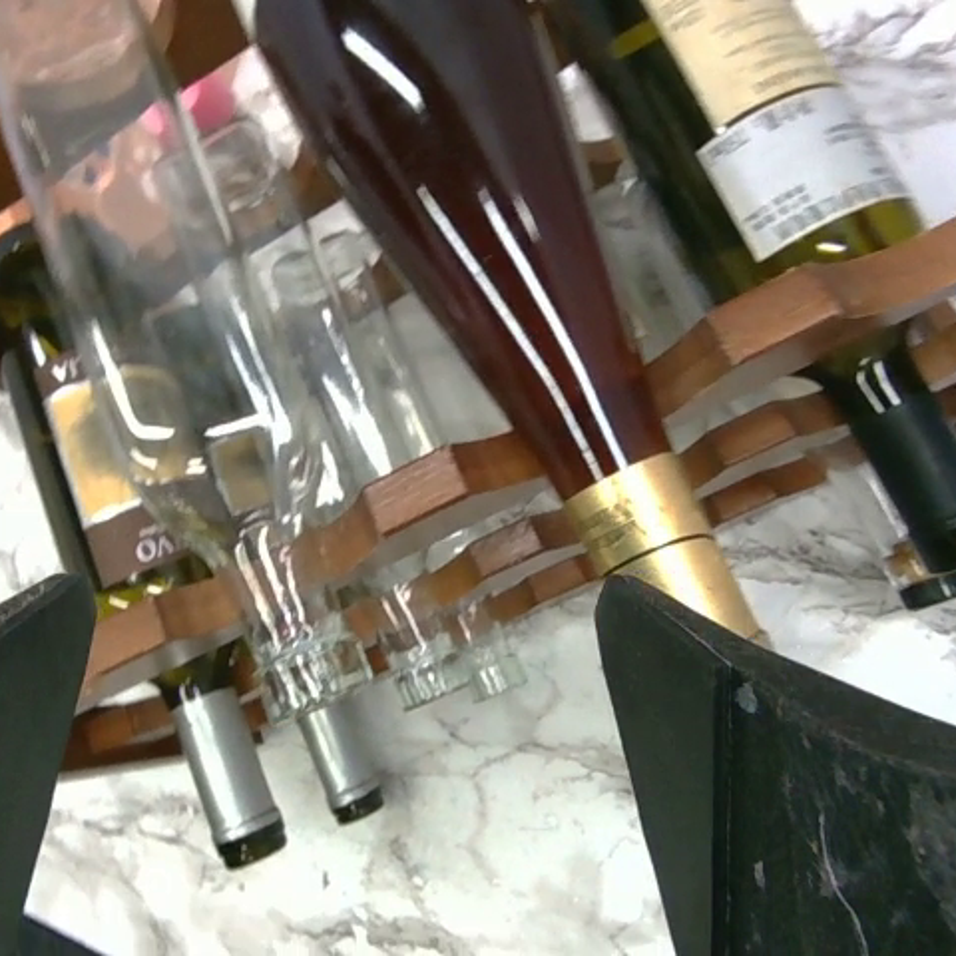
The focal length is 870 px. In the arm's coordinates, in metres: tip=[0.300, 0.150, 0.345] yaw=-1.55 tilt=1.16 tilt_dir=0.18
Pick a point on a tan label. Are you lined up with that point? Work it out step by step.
Tan label: pixel (743, 48)
Going straight down, the gripper lands at: (597, 671)
Error right in the image ≈ 0.089 m
Error up in the image ≈ 0.195 m
Image right, in the arm's axes = (cos(yaw), sin(yaw)) = (cos(-1.55), sin(-1.55)) = (0.021, -1.000)
Image up, in the arm's axes = (-sin(yaw), cos(yaw)) = (1.000, 0.021)
Move = error right × image right + error up × image up = 0.089 × (0.021, -1.000) + 0.195 × (1.000, 0.021) = (0.197, -0.085) m
Target = tip + move = (0.300, 0.150) + (0.197, -0.085) = (0.497, 0.065) m
Distance to move = √(0.197² + (-0.085)²) = 0.215 m
Lined up (within 0.02 m)? 0.215 ≥ 0.02, so no
